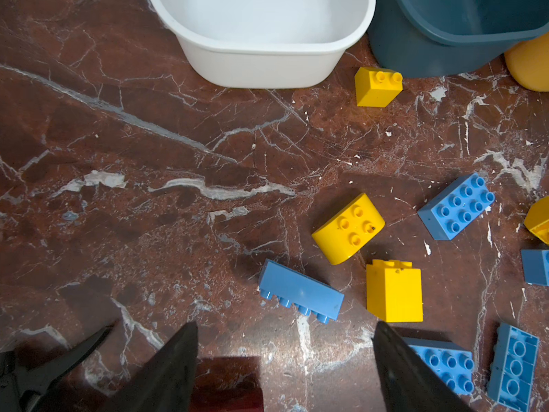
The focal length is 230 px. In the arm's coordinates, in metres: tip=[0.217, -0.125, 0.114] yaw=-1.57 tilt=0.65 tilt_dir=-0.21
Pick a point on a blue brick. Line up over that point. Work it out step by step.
Blue brick: pixel (456, 206)
Spot straight below the gripper: (266, 297)
Offset right in the picture ≈ 0.174 m
Offset up in the picture ≈ 0.067 m
Picture right, in the arm's axes = (cos(yaw), sin(yaw)) = (cos(-1.57), sin(-1.57)) = (0.001, -1.000)
Picture up, in the arm's axes = (-sin(yaw), cos(yaw)) = (1.000, 0.001)
Move = offset right × picture right + offset up × picture up = 0.174 × (0.001, -1.000) + 0.067 × (1.000, 0.001) = (0.067, -0.174) m
New position = tip + move = (0.217, -0.125) + (0.067, -0.174) = (0.284, -0.299) m
Length of the move = √(0.067² + (-0.174)²) = 0.186 m
Lined up before moving (within 0.02 m)? 0.186 ≥ 0.02, so no
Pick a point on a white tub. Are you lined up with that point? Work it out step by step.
White tub: pixel (243, 52)
Spot straight below the gripper: (266, 297)
Offset right in the picture ≈ -0.020 m
Offset up in the picture ≈ 0.155 m
Picture right, in the arm's axes = (cos(yaw), sin(yaw)) = (cos(-1.57), sin(-1.57)) = (0.001, -1.000)
Picture up, in the arm's axes = (-sin(yaw), cos(yaw)) = (1.000, 0.001)
Move = offset right × picture right + offset up × picture up = -0.020 × (0.001, -1.000) + 0.155 × (1.000, 0.001) = (0.155, 0.020) m
New position = tip + move = (0.217, -0.125) + (0.155, 0.020) = (0.372, -0.105) m
Length of the move = √(0.155² + 0.020²) = 0.156 m
Lined up (within 0.02 m)? 0.156 ≥ 0.02, so no
